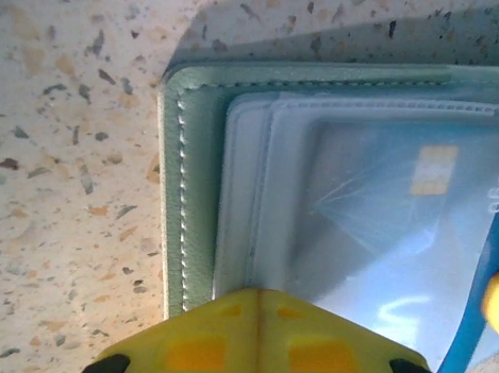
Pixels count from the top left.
Say whether I should move up or down, in my camera's view, to point at the gold chip located at (434, 170).
Aiming the end effector at the gold chip located at (434, 170) requires, in the camera image, a move up.

Left or right: where is the gold chip located at (434, 170) relative to the jaws?
Horizontally, the gold chip located at (434, 170) is offset from the gripper to the right.

how far is the gold chip located at (434, 170) in front of gripper along the direction its pointing
Projected onto the approach axis, the distance from the fingertips to the gold chip located at (434, 170) comes to 1.3 centimetres.

